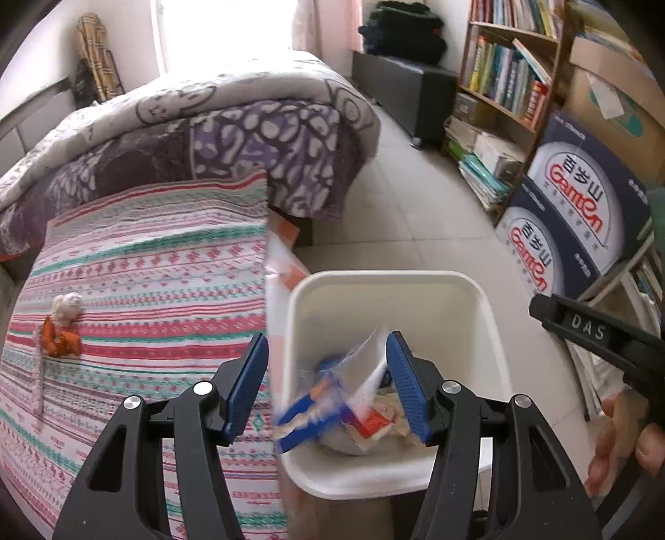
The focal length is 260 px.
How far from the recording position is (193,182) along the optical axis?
0.403 meters

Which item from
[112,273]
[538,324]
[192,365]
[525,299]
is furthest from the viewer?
[525,299]

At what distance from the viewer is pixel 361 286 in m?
0.282

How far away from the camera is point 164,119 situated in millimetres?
389

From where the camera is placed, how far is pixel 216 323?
0.237 metres

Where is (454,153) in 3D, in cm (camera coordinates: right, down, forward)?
(53.5, -51.9, 90.2)

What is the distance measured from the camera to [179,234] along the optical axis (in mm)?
292

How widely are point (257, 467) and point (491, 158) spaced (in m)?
0.920

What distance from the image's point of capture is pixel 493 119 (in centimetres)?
72.1

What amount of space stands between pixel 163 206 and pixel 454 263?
0.684 m

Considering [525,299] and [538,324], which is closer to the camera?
[538,324]

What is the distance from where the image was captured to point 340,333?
1.158ft

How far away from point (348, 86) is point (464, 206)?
1.891 ft

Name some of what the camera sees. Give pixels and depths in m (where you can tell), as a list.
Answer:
- bed (146, 266): 0.275 m
- white bin (374, 287): 0.283 m
- blue biscuit box (316, 411)

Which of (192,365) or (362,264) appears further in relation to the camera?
(362,264)

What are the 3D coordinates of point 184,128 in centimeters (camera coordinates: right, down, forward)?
(-27.0, -27.6, 36.9)

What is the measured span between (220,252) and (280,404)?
0.622ft

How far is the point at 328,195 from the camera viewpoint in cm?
46.0
